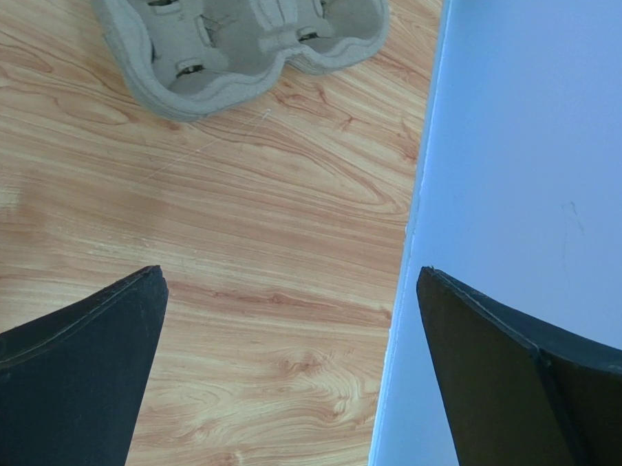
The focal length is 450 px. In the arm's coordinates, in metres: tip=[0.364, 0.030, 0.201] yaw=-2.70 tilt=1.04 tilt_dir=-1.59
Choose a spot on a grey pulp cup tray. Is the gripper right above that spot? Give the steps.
Grey pulp cup tray: at (237, 32)
Where the gripper would land: (129, 253)
Gap right in the picture ≈ 0.056 m
Gap up in the picture ≈ 0.145 m
Picture right, in the arm's axes = (cos(yaw), sin(yaw)) = (cos(-2.70), sin(-2.70)) = (-0.904, -0.427)
Picture up, in the arm's axes = (-sin(yaw), cos(yaw)) = (0.427, -0.904)
Move = gap right × picture right + gap up × picture up = 0.056 × (-0.904, -0.427) + 0.145 × (0.427, -0.904) = (0.011, -0.155) m
Target = tip + move = (0.364, 0.030) + (0.011, -0.155) = (0.375, -0.125) m
Length of the move = √(0.011² + (-0.155)²) = 0.155 m
Lined up (within 0.02 m)? 0.155 ≥ 0.02, so no
